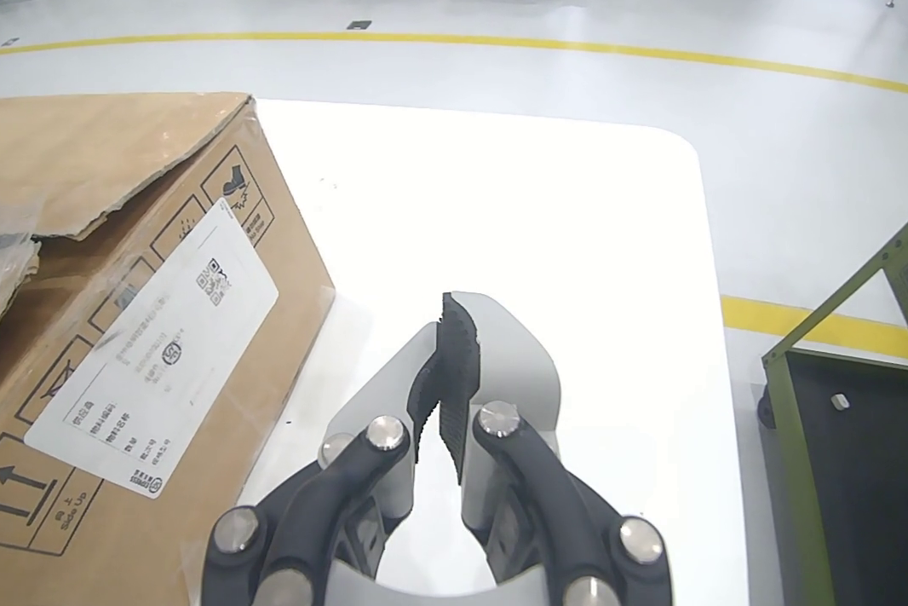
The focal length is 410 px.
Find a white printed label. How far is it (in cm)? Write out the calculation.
Position in the image: (152, 369)
Edges: (86, 470), (257, 255)
Apparent size = √((257 - 86)² + (470 - 255)²) = 275 px
Physical size ≈ 12.8 cm
Distance = focal length × physical size / apparent size = 410 × 12.8 / 275 = 19.1 cm
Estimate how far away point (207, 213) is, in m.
0.194
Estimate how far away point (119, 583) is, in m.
0.169
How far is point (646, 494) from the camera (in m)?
0.242
